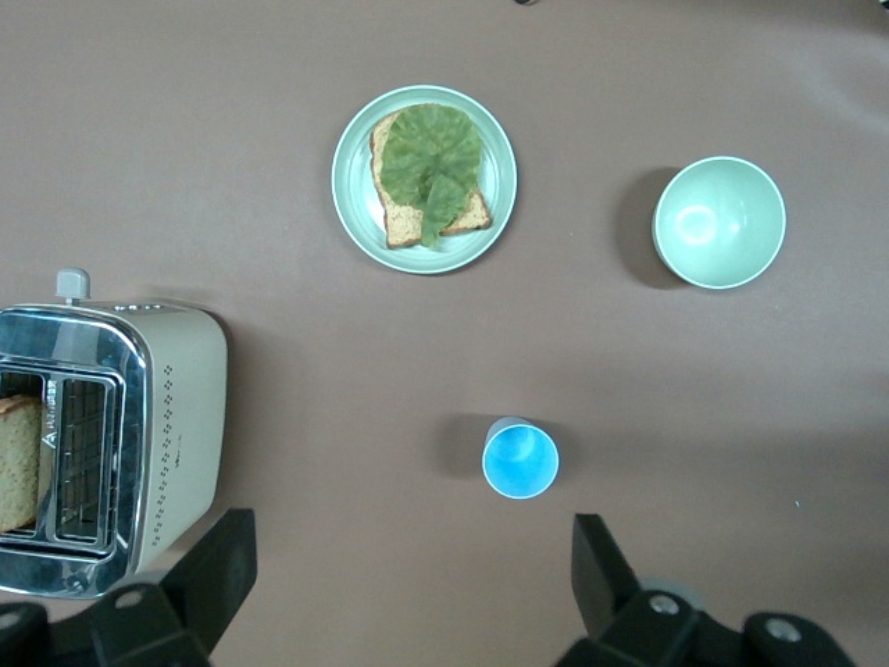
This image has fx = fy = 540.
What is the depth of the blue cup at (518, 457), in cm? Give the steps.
Real span ≈ 8.5 cm
Endpoints: (482, 457), (559, 457)
Apparent span = 559 − 482 = 77 px
Depth = focal length × real span / apparent span = 540 × 8.5 / 77 = 59.6 cm
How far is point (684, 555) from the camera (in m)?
0.640
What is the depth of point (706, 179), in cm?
57.4
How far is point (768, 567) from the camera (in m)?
0.641
